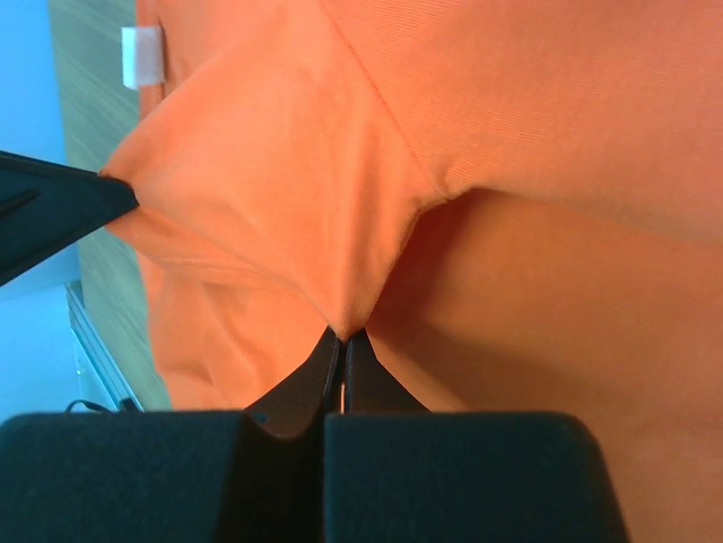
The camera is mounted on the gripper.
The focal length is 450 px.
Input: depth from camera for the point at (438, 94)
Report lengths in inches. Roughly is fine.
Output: About 4 inches
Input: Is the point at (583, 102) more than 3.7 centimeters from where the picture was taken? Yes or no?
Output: Yes
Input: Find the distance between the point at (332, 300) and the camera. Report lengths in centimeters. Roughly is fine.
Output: About 13 centimeters
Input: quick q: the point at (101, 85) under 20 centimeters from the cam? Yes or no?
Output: No
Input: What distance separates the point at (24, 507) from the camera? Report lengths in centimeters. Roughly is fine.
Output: About 3 centimeters
